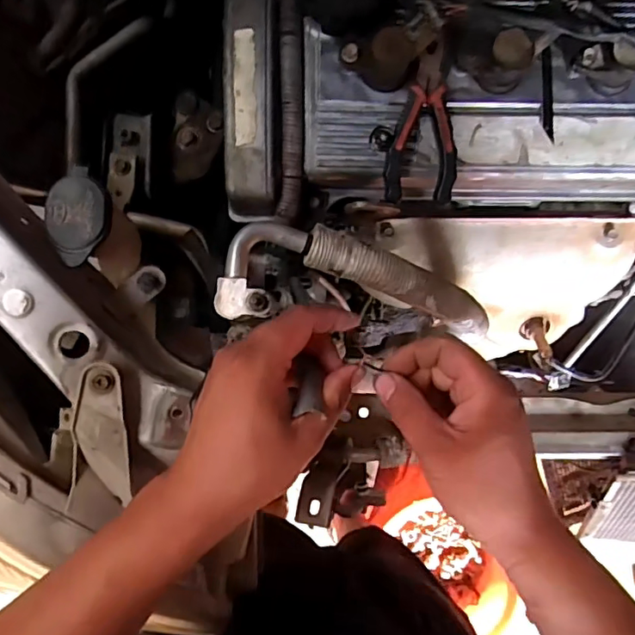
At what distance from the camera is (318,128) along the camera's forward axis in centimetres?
41.6

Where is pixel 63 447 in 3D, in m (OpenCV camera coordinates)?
(-0.175, 0.090, 0.367)

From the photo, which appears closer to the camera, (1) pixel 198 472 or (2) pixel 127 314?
(1) pixel 198 472

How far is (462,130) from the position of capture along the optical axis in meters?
0.42

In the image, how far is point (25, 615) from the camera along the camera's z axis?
0.29 meters

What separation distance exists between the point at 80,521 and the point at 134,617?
0.291 feet

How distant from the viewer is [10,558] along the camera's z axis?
35.8 centimetres

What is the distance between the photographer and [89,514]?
14.49 inches

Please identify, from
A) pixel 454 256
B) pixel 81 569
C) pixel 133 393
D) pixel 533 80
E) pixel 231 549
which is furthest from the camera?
pixel 454 256

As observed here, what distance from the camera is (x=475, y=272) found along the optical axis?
1.785ft

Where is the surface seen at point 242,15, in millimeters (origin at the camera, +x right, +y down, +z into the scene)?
(-56, -224, 396)

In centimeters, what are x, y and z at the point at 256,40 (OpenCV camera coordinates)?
(-4.5, -20.5, 39.7)

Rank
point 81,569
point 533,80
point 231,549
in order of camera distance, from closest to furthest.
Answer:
1. point 81,569
2. point 533,80
3. point 231,549

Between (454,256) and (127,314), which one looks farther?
(454,256)

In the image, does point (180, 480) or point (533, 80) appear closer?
point (180, 480)

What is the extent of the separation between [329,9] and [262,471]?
31.7 cm

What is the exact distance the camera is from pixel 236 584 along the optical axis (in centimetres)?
49.3

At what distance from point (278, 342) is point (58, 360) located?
5.68 inches

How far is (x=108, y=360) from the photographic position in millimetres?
348

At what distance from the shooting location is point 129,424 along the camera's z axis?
35.4 centimetres

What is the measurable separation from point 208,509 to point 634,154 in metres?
0.41

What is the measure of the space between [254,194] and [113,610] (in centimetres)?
28.9

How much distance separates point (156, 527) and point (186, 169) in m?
0.34
